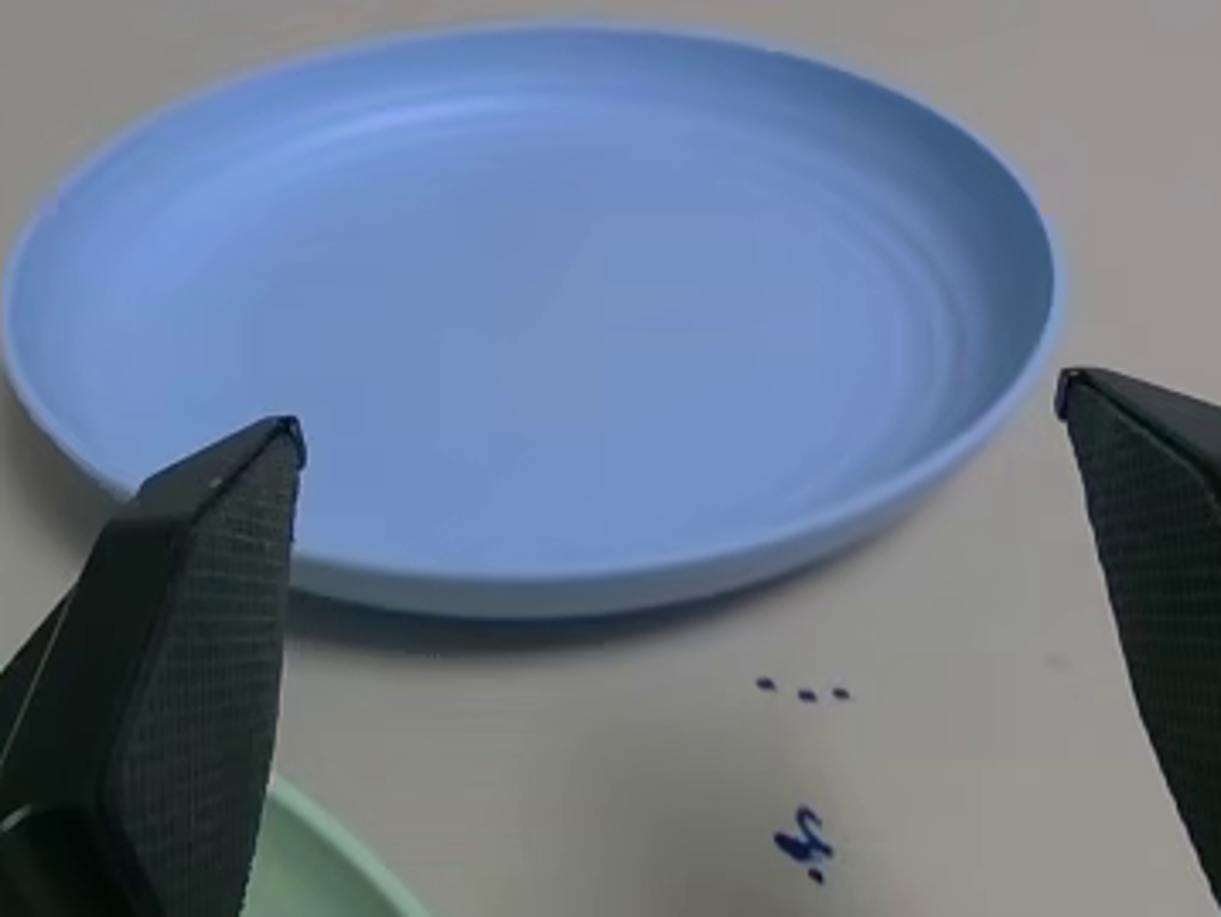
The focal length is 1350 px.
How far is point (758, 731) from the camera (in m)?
0.184
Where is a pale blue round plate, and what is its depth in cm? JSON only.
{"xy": [530, 308], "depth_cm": 26.4}
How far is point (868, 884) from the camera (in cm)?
16.4
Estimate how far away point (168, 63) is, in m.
0.374
